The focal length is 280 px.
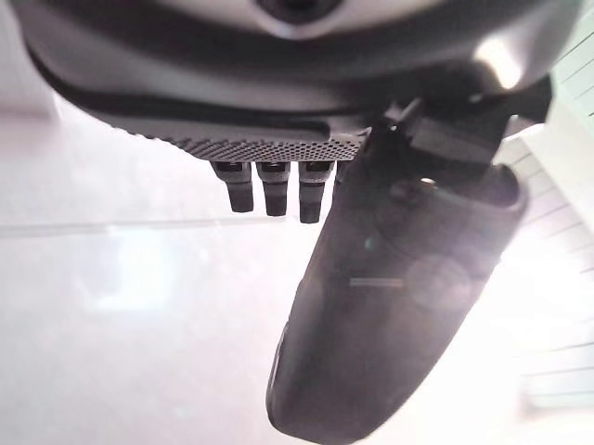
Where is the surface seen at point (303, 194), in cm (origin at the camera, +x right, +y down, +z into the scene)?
(0.3, -2.0, 14.8)

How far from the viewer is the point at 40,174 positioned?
1.836 feet

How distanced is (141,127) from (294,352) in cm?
6.9

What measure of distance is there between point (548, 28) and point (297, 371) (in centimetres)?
9.0

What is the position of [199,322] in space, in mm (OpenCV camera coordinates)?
(-204, 184, 571)

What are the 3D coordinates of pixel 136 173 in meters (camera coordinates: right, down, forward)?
(-0.374, -0.135, 0.643)

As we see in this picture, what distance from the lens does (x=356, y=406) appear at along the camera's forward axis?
7.8cm

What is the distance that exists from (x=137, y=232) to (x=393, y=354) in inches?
25.40

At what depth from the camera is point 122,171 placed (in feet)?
2.07

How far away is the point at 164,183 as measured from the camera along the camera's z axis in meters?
0.66

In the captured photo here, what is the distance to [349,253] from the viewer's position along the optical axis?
62 mm

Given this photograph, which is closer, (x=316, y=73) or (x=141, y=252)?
(x=316, y=73)

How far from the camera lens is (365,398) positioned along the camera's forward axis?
0.250ft

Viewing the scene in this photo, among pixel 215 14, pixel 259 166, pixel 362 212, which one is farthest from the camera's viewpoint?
pixel 259 166

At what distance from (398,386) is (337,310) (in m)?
0.03

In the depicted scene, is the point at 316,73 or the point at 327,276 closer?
the point at 316,73

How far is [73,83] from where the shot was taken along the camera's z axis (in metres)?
0.05

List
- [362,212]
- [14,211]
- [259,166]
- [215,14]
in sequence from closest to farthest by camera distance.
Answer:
[215,14] → [362,212] → [259,166] → [14,211]

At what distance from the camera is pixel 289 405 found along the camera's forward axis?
3.41 inches

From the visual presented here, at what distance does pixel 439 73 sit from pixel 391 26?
11 millimetres

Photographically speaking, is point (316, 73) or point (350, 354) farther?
point (350, 354)

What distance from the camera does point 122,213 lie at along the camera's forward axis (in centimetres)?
60.0

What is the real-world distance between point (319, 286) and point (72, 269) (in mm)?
629
